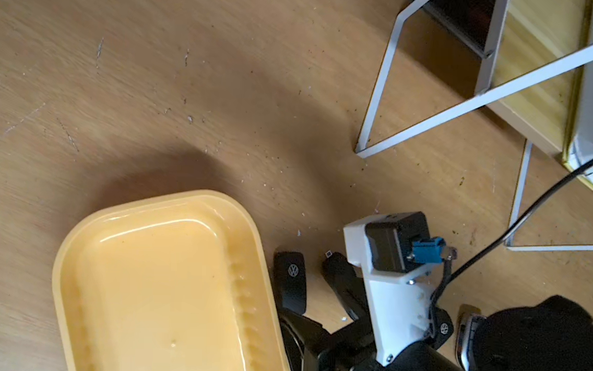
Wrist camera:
does the surface at (574, 232) exceed 50 cm in distance from the camera

yes

From the surface at (574, 232), how far is the surface at (536, 126)? Roughly is fine.

43 cm

Length of the straight line joining the shallow yellow plastic tray at (60, 300) and the surface at (413, 22)? Roughly is fine.

55 cm

